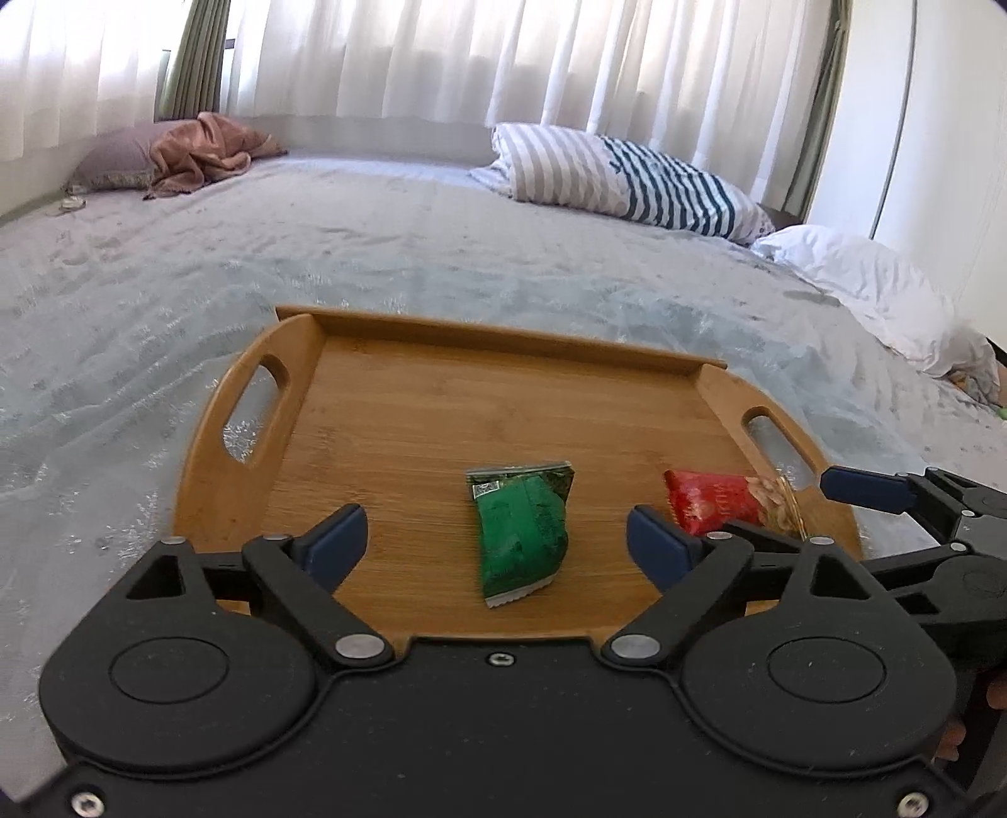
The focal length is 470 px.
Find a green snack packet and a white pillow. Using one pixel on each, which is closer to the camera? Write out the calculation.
Green snack packet: pixel (518, 535), depth ≈ 18.9 cm
White pillow: pixel (875, 283), depth ≈ 91.0 cm
Comparison: 18.9 < 91.0
Closer: green snack packet
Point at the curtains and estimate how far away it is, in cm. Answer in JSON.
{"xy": [503, 56], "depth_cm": 126.6}
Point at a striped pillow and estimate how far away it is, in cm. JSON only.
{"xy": [622, 172], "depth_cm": 114.0}
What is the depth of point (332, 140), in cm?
137.7
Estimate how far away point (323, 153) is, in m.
1.348
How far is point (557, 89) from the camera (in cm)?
133.9
